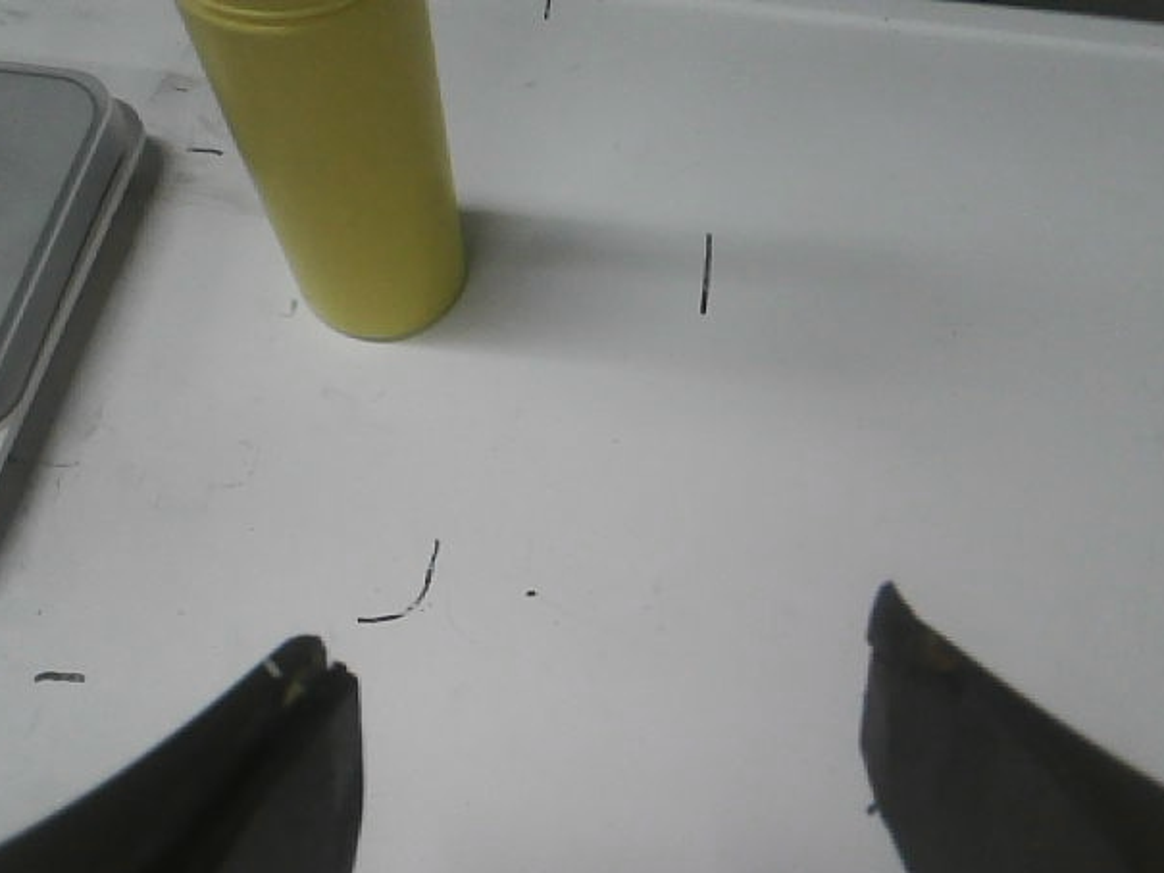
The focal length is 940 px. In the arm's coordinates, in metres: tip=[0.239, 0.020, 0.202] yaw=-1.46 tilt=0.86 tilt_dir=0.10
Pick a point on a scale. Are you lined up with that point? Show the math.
Scale: at (60, 145)
Spot straight below the gripper: (604, 849)
Error right in the image: about -0.190 m
Error up in the image: about 0.228 m
Image right, in the arm's axes = (cos(yaw), sin(yaw)) = (cos(-1.46), sin(-1.46)) = (0.111, -0.994)
Image up, in the arm's axes = (-sin(yaw), cos(yaw)) = (0.994, 0.111)
Move = error right * image right + error up * image up = -0.190 * (0.111, -0.994) + 0.228 * (0.994, 0.111) = (0.206, 0.214) m
New position = tip + move = (0.239, 0.020) + (0.206, 0.214) = (0.445, 0.234) m
Distance to move = sqrt(0.206^2 + 0.214^2) = 0.297 m
Lined up (within 0.02 m)? 0.297 >= 0.02, so no
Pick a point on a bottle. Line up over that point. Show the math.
Bottle: at (326, 85)
Spot straight below the gripper: (604, 849)
Error right in the image: about -0.069 m
Error up in the image: about 0.168 m
Image right, in the arm's axes = (cos(yaw), sin(yaw)) = (cos(-1.46), sin(-1.46)) = (0.111, -0.994)
Image up, in the arm's axes = (-sin(yaw), cos(yaw)) = (0.994, 0.111)
Move = error right * image right + error up * image up = -0.069 * (0.111, -0.994) + 0.168 * (0.994, 0.111) = (0.159, 0.087) m
New position = tip + move = (0.239, 0.020) + (0.159, 0.087) = (0.398, 0.107) m
Distance to move = sqrt(0.159^2 + 0.087^2) = 0.181 m
Lined up before moving (within 0.02 m)? 0.181 >= 0.02, so no
